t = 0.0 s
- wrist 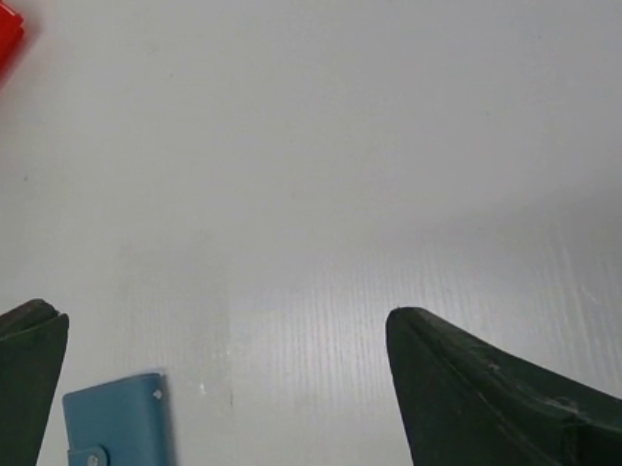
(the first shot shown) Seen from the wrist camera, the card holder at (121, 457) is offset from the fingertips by 7.5 cm to the left.
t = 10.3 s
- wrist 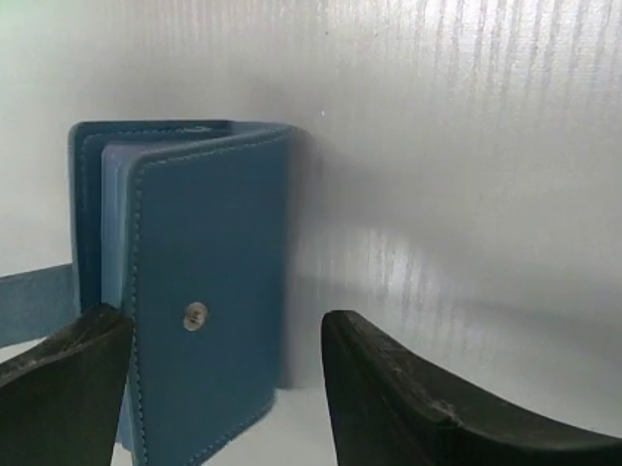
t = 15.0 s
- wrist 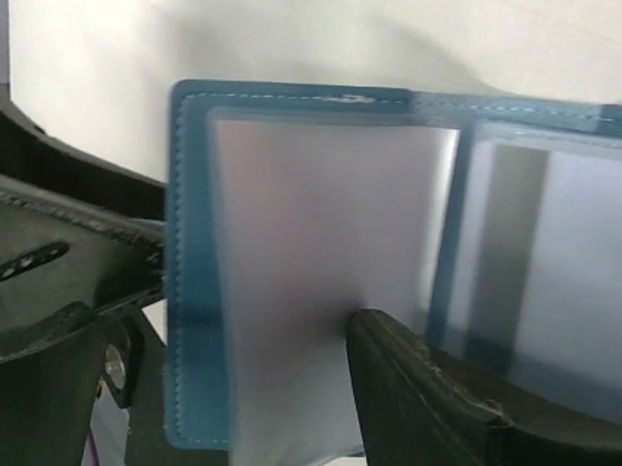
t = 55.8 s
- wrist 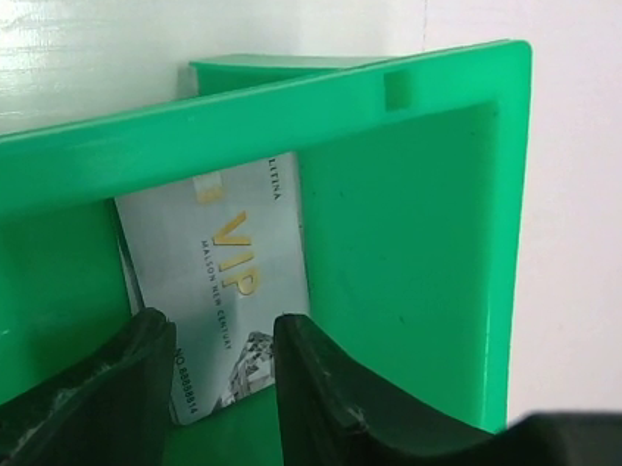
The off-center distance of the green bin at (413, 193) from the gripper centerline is 4.4 cm to the right.
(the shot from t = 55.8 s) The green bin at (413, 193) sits 13.3 cm from the camera.
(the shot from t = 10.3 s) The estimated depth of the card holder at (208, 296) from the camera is 17.5 cm.
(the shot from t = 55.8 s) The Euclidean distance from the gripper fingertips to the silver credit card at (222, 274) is 2.7 cm.
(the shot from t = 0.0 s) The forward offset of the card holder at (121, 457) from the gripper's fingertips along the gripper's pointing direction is 6.2 cm.
